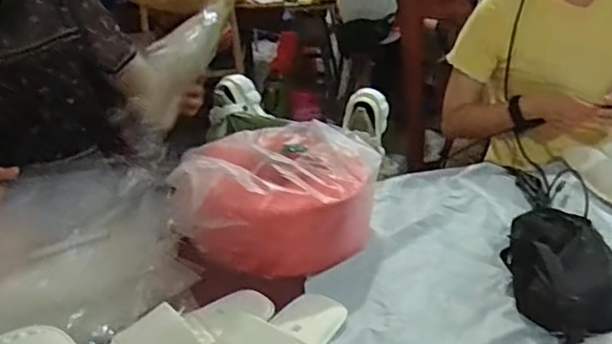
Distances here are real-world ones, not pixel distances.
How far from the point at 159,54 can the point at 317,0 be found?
1738 mm

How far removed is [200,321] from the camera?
76.4cm

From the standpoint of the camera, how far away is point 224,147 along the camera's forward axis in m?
0.914

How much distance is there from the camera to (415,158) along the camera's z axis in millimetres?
1499

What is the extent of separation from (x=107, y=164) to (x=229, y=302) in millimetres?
419

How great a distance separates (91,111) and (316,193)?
68.8cm

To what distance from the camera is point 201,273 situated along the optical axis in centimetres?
84.3

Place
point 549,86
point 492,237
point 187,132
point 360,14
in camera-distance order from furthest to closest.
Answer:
point 360,14
point 187,132
point 549,86
point 492,237

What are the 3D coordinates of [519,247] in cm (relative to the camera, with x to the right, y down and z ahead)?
(29.7, 10.6, 79.7)

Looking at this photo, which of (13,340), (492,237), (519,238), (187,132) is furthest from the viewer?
(187,132)

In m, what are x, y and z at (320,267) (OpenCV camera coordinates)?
(0.021, 0.142, 0.868)

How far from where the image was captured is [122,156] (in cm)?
111.6

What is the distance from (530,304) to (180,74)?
650 millimetres

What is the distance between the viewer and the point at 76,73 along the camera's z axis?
4.067 ft

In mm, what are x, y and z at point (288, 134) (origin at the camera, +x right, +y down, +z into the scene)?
(-28, -61, 985)

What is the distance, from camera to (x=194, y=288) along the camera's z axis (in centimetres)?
82.4

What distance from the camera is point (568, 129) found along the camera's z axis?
1153 mm

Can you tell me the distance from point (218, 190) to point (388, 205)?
0.315 m

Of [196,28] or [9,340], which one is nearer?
[9,340]

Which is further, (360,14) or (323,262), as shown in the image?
(360,14)

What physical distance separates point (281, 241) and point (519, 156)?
0.613 m

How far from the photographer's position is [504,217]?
94.2cm

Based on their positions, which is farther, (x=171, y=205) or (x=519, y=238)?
(x=171, y=205)
